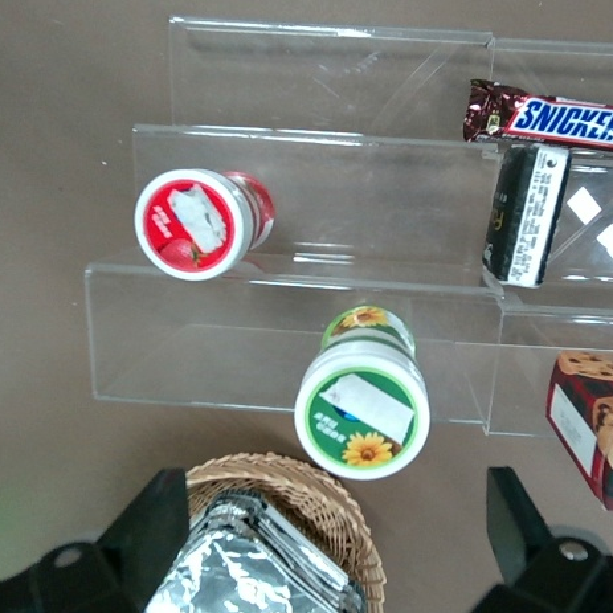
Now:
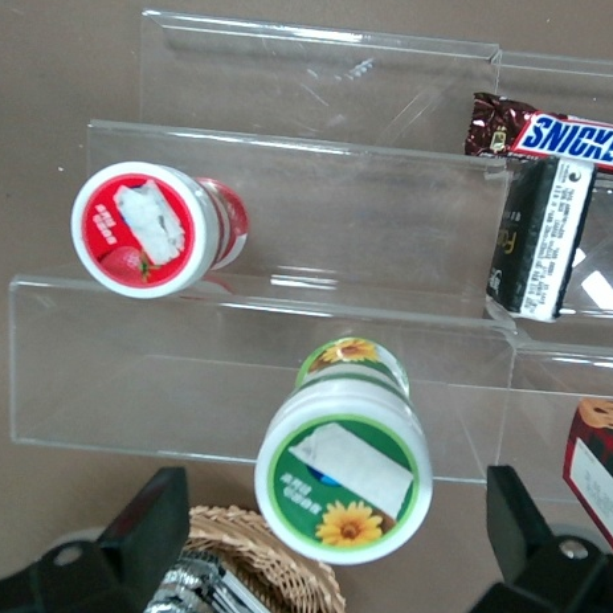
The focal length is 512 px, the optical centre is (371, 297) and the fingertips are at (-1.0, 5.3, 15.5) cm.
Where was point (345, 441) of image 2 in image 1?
[362, 388]
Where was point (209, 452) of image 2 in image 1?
[253, 403]
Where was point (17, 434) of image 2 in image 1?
[98, 393]
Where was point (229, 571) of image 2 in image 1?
[270, 505]
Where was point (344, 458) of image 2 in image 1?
[362, 400]
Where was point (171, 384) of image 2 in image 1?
[218, 349]
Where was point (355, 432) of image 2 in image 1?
[369, 380]
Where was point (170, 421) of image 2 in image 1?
[219, 379]
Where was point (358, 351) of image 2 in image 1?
[371, 317]
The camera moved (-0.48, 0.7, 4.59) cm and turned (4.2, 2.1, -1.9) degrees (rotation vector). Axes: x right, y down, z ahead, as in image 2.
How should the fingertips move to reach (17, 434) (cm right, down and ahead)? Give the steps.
In image 1: (98, 393)
Lens distortion: small
Without the rotation = (98, 393) rotated by (-4.2, -2.1, 1.9) degrees = (65, 425)
Parallax in x = 65 - 17 = 48 px
Pixels from centre = 65 - 371 = -306 px
Depth = (focal length × move right - pixels from centre × move ahead) / parallax = (512 × (-0.48) - (-306) × 4.59) / 48 = (-245.76 - (-1404.54)) / 48 = 1158.78 / 48 = 24.1 cm
Right of the camera ≈ -16.9 cm
Down from the camera ≈ 6.5 cm
From the fingertips = (right, down, depth) - fingertips = (-16.9, 6.5, 24.1) - (-1.0, 5.3, 15.5) = (-15.9, 1.2, 8.6) cm
Would the fingertips close on that exact spot? no
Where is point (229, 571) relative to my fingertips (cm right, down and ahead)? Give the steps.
In image 1: (270, 505)
Lens distortion: small
Without the rotation = (270, 505) rotated by (-4.2, -2.1, 1.9) degrees = (239, 548)
Parallax in y = 548 - 571 = -23 px
Pixels from centre = 548 - 297 = 251 px
Depth = (focal length × move down - pixels from centre × move ahead) / parallax = (512 × 0.7 - 251 × 4.59) / (-23) = (358.4 - 1152.09) / (-23) = -793.69 / (-23) = 34.5 cm
Right of the camera ≈ -9.6 cm
Down from the camera ≈ 18.7 cm
From the fingertips = (right, down, depth) - fingertips = (-9.6, 18.7, 34.5) - (-1.0, 5.3, 15.5) = (-8.6, 13.4, 19.0) cm
Would the fingertips close on that exact spot? no
